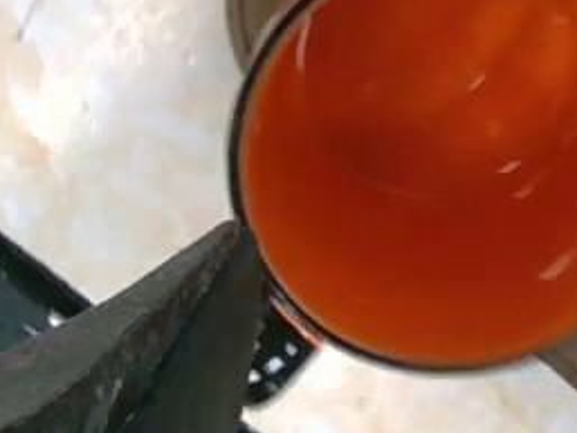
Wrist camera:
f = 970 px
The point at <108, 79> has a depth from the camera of 29.3 centimeters.
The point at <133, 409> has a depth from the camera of 9.7 centimeters.
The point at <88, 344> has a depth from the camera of 10.1 centimeters.
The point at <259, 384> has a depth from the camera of 33.0 centimeters.
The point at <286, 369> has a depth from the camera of 32.7 centimeters.
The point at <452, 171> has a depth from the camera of 26.6 centimeters.
